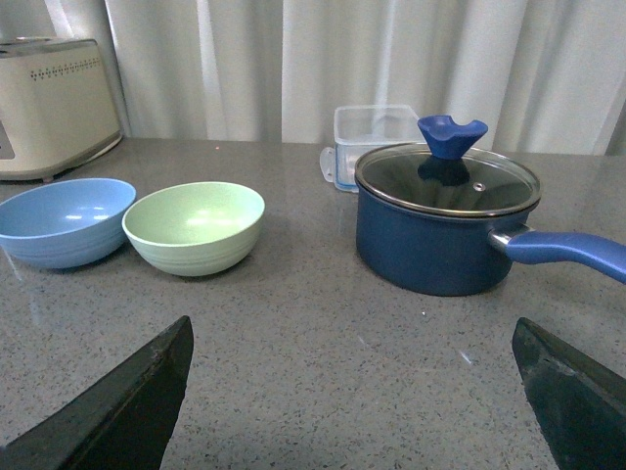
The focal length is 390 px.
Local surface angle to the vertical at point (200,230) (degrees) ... 53
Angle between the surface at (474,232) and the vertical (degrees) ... 1
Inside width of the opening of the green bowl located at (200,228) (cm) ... 12.8
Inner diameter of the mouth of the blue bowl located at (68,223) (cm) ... 12.8
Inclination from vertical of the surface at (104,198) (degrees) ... 33
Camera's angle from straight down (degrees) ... 60
